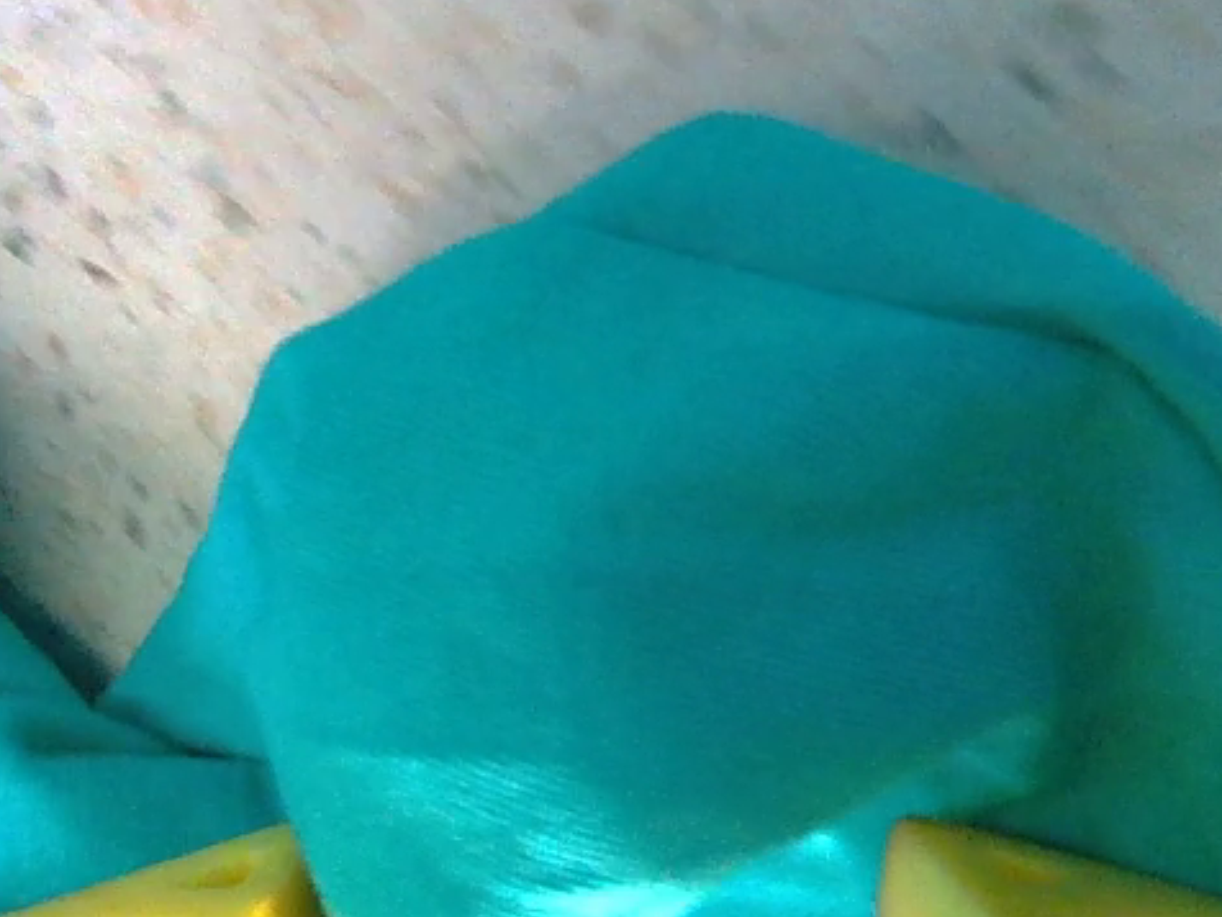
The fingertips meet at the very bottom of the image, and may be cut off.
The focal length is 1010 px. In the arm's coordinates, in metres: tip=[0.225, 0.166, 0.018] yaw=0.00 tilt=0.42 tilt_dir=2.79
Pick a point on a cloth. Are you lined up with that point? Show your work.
Cloth: at (779, 502)
Spot straight below the gripper: (616, 874)
Gap right in the image ≈ 0.015 m
Gap up in the image ≈ 0.040 m
Image right, in the arm's axes = (cos(yaw), sin(yaw)) = (cos(0.00), sin(0.00)) = (1.000, 0.000)
Image up, in the arm's axes = (-sin(yaw), cos(yaw)) = (0.000, 1.000)
Move = gap right * image right + gap up * image up = 0.015 * (1.000, 0.000) + 0.040 * (0.000, 1.000) = (0.015, 0.040) m
Goal = tip + move = (0.225, 0.166) + (0.015, 0.040) = (0.240, 0.206) m
Distance to move = sqrt(0.015^2 + 0.040^2) = 0.043 m
Lined up (within 0.02 m)? 0.043 >= 0.02, so no
